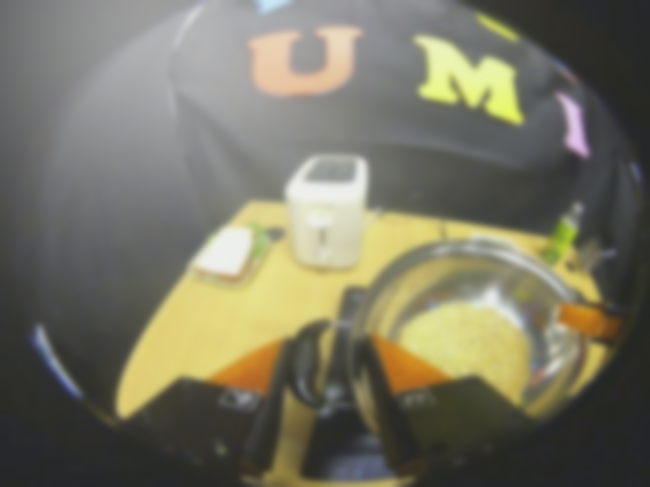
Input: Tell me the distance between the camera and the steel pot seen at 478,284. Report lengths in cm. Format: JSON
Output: {"value_cm": 19.9}
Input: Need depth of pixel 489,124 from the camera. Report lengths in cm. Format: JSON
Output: {"value_cm": 37.3}
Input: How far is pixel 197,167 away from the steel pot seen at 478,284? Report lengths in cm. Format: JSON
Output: {"value_cm": 74.2}
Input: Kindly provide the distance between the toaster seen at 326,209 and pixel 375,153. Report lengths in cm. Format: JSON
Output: {"value_cm": 35.3}
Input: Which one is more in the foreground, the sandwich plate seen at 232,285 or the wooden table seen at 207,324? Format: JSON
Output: {"value": "wooden table"}
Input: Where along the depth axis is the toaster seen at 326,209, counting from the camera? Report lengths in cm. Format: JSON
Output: {"value_cm": 28.2}
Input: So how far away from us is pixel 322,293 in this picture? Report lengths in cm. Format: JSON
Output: {"value_cm": 32.8}
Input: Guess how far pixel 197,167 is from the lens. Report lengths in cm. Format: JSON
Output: {"value_cm": 54.7}
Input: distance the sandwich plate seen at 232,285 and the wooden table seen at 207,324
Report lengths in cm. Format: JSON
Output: {"value_cm": 8.4}
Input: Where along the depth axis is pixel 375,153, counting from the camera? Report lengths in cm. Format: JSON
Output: {"value_cm": 52.1}
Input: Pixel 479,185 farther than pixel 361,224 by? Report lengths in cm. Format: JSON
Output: {"value_cm": 17.8}
